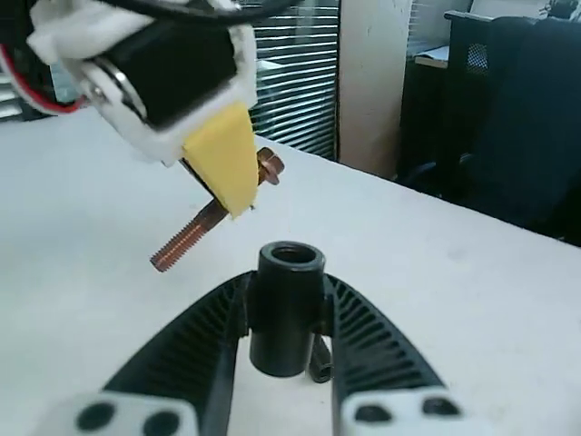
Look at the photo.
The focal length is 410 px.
What distance separates the surface at x=209, y=79 from the camera?
A) 68 millimeters
B) 296 millimeters
C) 142 millimeters
D) 32 millimeters

C)

Out of the surface at x=78, y=218 and the short black tube sleeve @ x=289, y=312, which one is the farther away?
A) the short black tube sleeve @ x=289, y=312
B) the surface at x=78, y=218

B)

Estimate the distance from the camera to the surface at x=95, y=341.
A) 275 millimeters
B) 143 millimeters

A)

closer to camera: the surface at x=290, y=186 or the surface at x=403, y=391?
A) the surface at x=403, y=391
B) the surface at x=290, y=186

A)

How far back from the lens is the surface at x=344, y=348?
A) 56 millimeters
B) 98 millimeters

B)

Compute the depth of the surface at x=151, y=311 in camera coordinates.
A) 149 millimeters
B) 303 millimeters

B)

How long would a straight line from the short black tube sleeve @ x=289, y=312 to the surface at x=78, y=218 be?
A) 348 millimeters
B) 116 millimeters
C) 201 millimeters

A)

